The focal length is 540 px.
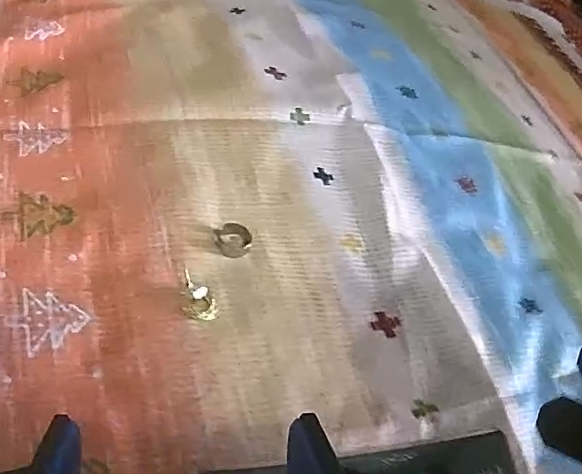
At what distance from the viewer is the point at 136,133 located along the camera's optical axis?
0.35 m

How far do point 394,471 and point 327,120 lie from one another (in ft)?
0.91

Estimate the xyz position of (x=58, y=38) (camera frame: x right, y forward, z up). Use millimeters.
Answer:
(-181, 390, 167)

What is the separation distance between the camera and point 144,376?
24.4 centimetres

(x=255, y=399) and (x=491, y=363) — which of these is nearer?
(x=255, y=399)

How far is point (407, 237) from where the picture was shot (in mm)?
370

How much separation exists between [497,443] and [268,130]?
263 millimetres

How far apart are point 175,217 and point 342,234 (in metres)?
0.11

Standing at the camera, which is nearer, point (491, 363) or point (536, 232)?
point (491, 363)

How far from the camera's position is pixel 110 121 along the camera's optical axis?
347 mm

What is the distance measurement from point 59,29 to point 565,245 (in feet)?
1.57

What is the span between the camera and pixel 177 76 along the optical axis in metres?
0.40

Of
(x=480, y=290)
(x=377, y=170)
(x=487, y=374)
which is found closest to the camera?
(x=487, y=374)

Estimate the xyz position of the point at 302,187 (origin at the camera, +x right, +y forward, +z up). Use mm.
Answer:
(8, 365, 34)

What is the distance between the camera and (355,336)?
30.3cm

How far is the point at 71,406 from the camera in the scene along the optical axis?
221 mm

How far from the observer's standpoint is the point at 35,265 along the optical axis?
0.848 ft

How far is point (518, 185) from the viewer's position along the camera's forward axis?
48.0 centimetres

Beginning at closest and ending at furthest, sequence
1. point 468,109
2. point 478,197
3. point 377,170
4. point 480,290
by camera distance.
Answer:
point 480,290 → point 377,170 → point 478,197 → point 468,109

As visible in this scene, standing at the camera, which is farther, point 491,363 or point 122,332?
point 491,363

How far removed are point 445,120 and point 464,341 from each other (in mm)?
246

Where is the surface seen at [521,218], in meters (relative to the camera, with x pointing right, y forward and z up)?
(0.205, 0.447, 0.020)

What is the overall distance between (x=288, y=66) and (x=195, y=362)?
0.29 meters
